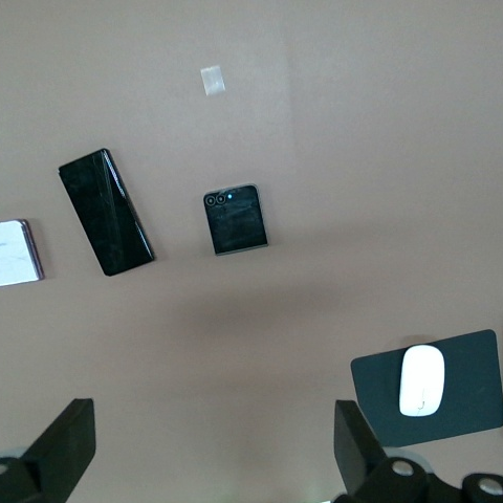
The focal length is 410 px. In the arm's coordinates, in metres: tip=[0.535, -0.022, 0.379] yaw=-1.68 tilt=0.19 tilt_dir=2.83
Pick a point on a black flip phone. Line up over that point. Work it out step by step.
Black flip phone: pixel (237, 220)
Spot straight below the gripper: (244, 225)
Offset right in the picture ≈ -0.009 m
Offset up in the picture ≈ 0.006 m
Picture right, in the arm's axes = (cos(yaw), sin(yaw)) = (cos(-1.68), sin(-1.68)) = (-0.109, -0.994)
Picture up, in the arm's axes = (-sin(yaw), cos(yaw)) = (0.994, -0.109)
Move = offset right · picture right + offset up · picture up = -0.009 · (-0.109, -0.994) + 0.006 · (0.994, -0.109) = (0.007, 0.008) m
Target = tip + move = (0.535, -0.022) + (0.007, 0.008) = (0.542, -0.014) m
Distance to move = √(0.007² + 0.008²) = 0.011 m
Lined up before moving (within 0.02 m)? 0.011 < 0.02, so yes
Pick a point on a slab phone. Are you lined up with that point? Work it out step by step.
Slab phone: pixel (107, 212)
Spot straight below the gripper: (244, 225)
Offset right in the picture ≈ -0.180 m
Offset up in the picture ≈ 0.019 m
Picture right, in the arm's axes = (cos(yaw), sin(yaw)) = (cos(-1.68), sin(-1.68)) = (-0.109, -0.994)
Picture up, in the arm's axes = (-sin(yaw), cos(yaw)) = (0.994, -0.109)
Move = offset right · picture right + offset up · picture up = -0.180 · (-0.109, -0.994) + 0.019 · (0.994, -0.109) = (0.039, 0.177) m
Target = tip + move = (0.535, -0.022) + (0.039, 0.177) = (0.574, 0.155) m
Distance to move = √(0.039² + 0.177²) = 0.181 m
Lined up (within 0.02 m)? 0.181 ≥ 0.02, so no
